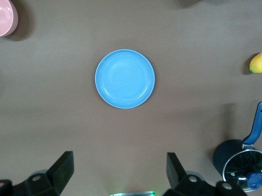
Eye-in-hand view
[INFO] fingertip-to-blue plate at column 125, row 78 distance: 40.5 centimeters
